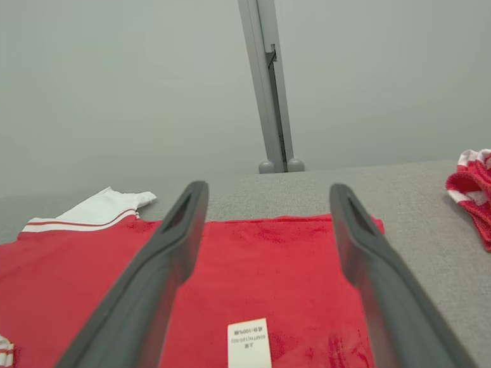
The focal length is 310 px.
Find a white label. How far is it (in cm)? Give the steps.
Pixel: (248, 334)
Edges: (228, 350), (269, 345)
Span in the image = sqrt((269 - 228)^2 + (350 - 345)^2) = 41 px
Actual span: about 2.5 cm
Distance = focal length * actual span / span in the image = 310 * 2.5 / 41 = 18.9 cm
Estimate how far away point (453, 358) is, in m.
0.055
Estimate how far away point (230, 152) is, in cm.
75.4
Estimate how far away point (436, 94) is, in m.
0.626
